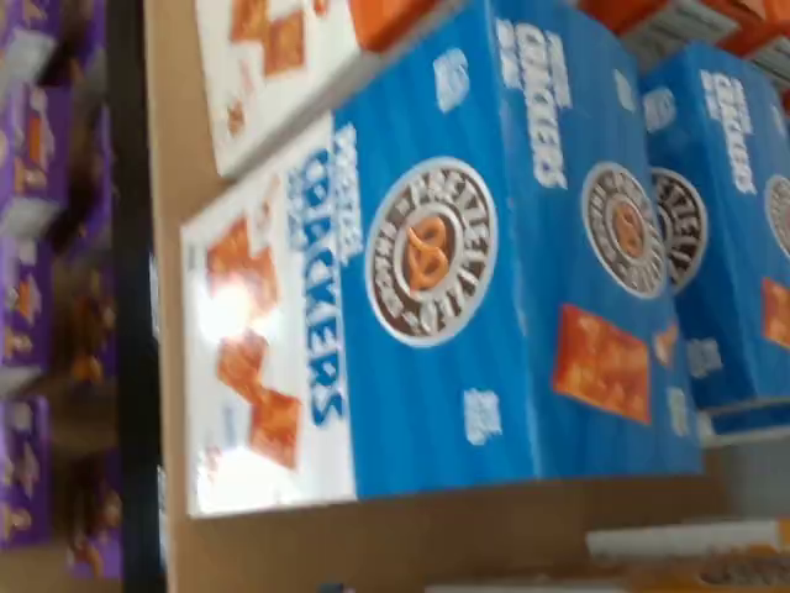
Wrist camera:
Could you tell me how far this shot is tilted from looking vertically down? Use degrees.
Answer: 41 deg
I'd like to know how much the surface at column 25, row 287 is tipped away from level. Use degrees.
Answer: 2 deg
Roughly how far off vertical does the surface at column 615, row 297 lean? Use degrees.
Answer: 89 deg
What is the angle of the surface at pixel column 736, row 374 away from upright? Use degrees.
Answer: 0 deg
